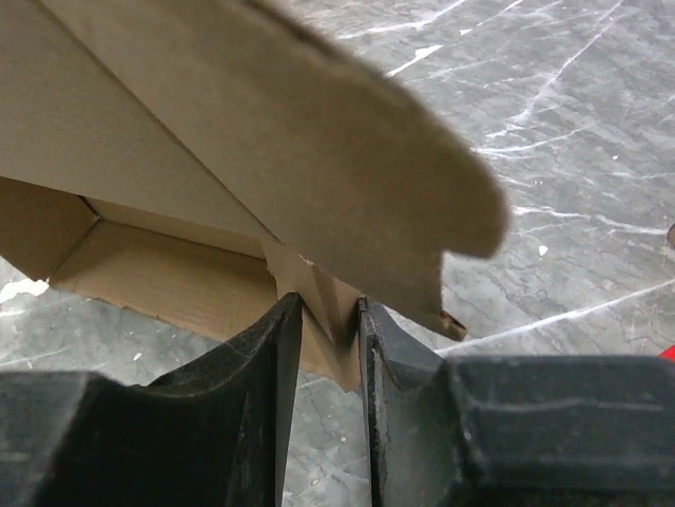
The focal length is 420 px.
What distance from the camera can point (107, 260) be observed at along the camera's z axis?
224 millimetres

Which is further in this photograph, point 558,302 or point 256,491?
point 558,302

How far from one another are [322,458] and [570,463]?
149 millimetres

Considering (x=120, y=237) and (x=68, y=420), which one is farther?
(x=120, y=237)

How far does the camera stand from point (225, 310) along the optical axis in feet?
0.65

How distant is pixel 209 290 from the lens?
206 mm

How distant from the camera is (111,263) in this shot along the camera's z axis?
22.2cm

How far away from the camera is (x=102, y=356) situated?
199 mm

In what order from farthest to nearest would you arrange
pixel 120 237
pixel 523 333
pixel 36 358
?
pixel 120 237
pixel 36 358
pixel 523 333

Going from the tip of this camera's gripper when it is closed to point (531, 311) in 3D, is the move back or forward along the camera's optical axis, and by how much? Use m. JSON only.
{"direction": "forward", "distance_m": 0.032}

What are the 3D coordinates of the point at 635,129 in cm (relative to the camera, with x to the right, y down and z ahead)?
(16.3, -6.8, 23.1)

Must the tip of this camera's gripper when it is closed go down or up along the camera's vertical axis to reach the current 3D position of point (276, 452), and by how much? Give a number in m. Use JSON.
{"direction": "down", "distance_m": 0.031}

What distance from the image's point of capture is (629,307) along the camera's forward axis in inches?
6.93

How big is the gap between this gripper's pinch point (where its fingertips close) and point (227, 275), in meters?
0.08

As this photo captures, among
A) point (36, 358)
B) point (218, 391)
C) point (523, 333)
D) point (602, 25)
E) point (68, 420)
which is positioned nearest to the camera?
point (68, 420)

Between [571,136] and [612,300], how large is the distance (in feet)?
0.34

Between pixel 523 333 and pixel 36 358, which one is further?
pixel 36 358

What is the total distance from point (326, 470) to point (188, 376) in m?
0.10

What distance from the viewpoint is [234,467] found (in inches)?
2.51

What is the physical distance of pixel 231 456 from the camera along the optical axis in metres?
0.06

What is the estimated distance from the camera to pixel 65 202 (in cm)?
21.7

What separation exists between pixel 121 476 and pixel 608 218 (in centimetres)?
22.5

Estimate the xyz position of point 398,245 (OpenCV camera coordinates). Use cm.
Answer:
(1.0, -0.1, 7.9)

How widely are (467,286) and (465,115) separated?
0.394 ft

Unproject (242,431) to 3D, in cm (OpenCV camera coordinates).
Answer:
(-1.6, 2.9, 6.6)

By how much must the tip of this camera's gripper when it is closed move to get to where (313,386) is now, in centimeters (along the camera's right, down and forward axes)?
(-1.0, 4.1, 2.7)

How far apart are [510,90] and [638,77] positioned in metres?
0.08
